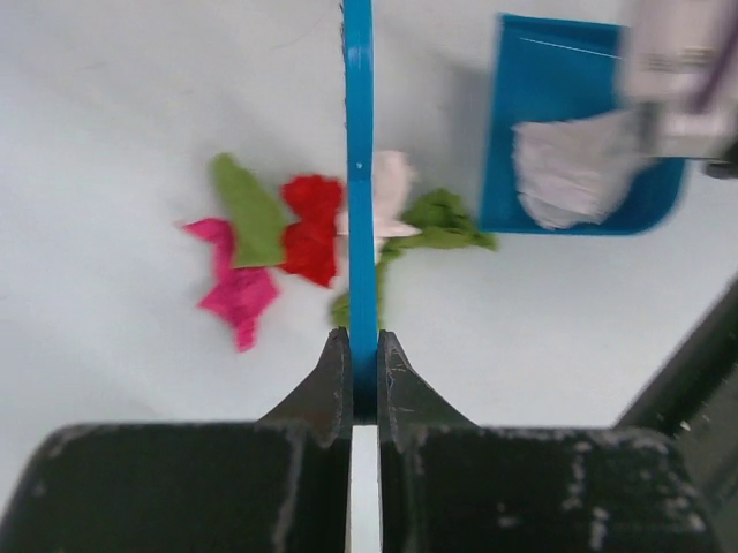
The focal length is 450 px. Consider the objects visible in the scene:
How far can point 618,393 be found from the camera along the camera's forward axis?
1.139ft

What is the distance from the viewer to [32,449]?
0.383 m

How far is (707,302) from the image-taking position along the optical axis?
334mm

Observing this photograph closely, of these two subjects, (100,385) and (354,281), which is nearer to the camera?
(354,281)

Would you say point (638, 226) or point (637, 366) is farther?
point (637, 366)

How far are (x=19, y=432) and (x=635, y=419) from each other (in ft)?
1.680

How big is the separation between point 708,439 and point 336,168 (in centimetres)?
35.3

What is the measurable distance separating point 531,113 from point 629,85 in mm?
142

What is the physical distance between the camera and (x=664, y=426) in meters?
0.351

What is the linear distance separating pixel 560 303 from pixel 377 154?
0.177 meters

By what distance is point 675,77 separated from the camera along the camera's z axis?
135mm

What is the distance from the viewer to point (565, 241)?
13.18 inches

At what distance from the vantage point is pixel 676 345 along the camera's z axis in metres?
0.340

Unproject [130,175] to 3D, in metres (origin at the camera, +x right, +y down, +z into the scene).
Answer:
(-0.189, -0.081, 0.348)

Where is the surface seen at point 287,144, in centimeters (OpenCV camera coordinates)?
(-6.4, -10.2, 33.8)

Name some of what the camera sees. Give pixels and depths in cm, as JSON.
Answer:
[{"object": "pink wad", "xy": [236, 289], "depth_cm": 34.2}, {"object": "red wad", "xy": [309, 230], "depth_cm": 33.4}, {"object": "pale wad", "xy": [391, 186], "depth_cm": 32.6}]

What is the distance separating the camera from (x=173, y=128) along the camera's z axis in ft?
1.122

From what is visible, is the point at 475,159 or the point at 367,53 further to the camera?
the point at 475,159
